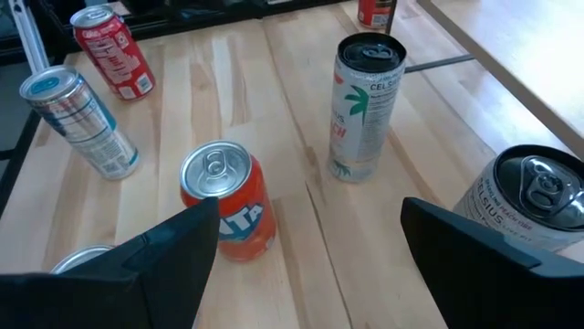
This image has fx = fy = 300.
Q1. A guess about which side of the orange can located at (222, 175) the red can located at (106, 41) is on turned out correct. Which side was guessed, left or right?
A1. left

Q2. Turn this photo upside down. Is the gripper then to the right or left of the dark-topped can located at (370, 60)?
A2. right

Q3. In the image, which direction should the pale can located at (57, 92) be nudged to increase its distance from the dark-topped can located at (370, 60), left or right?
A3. left

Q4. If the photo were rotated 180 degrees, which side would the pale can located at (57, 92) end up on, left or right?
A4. right

